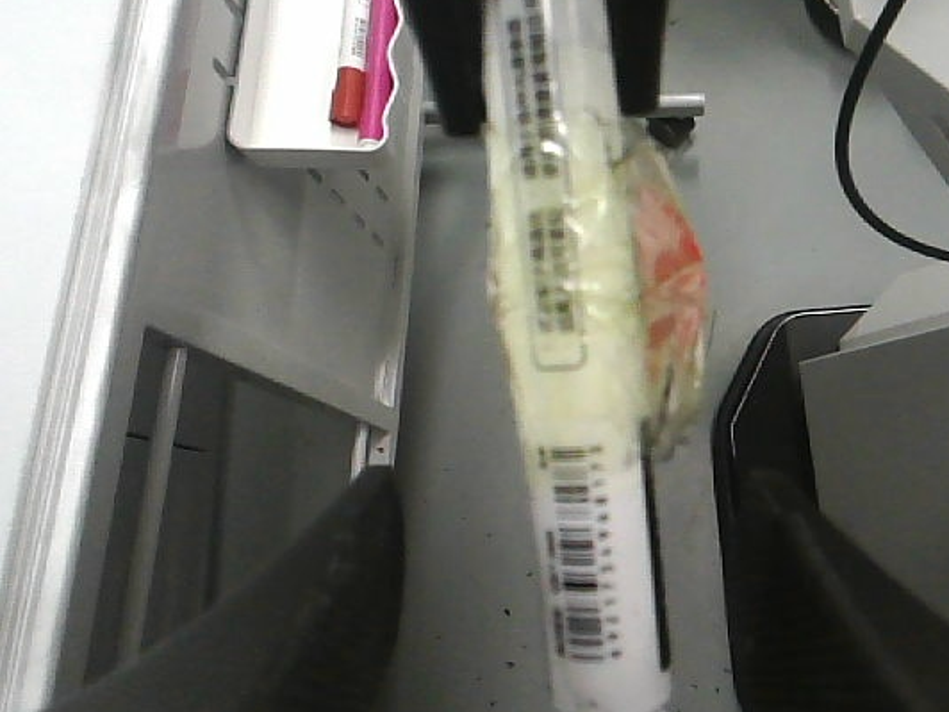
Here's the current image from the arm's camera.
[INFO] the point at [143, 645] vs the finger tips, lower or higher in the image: lower
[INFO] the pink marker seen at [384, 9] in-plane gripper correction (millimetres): left by 98, then up by 41
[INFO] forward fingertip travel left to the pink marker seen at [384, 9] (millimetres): 423
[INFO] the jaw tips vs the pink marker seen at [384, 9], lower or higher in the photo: lower
